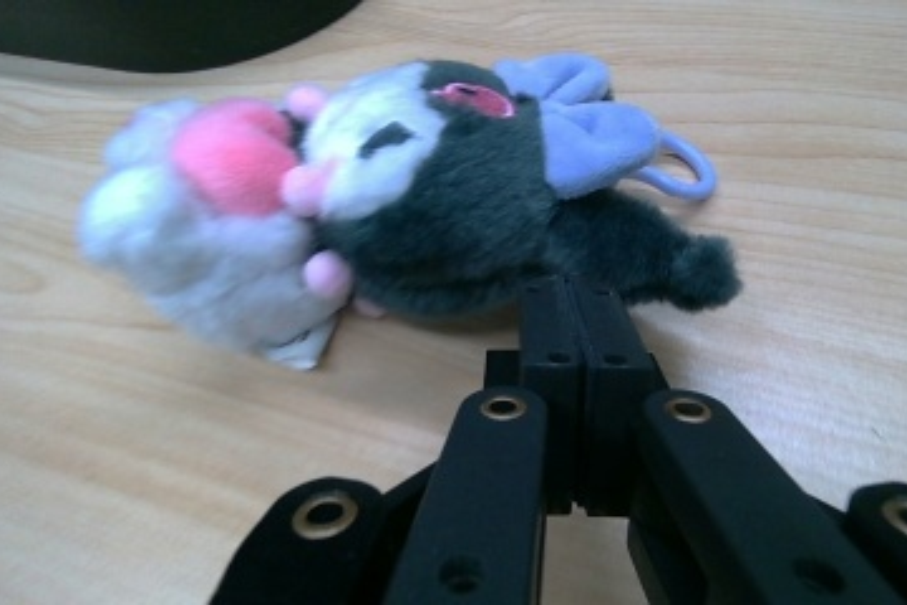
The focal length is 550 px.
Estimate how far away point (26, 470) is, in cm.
12.8
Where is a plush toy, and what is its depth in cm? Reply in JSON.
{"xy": [414, 192], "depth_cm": 10.8}
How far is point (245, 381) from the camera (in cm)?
13.7
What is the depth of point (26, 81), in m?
0.214
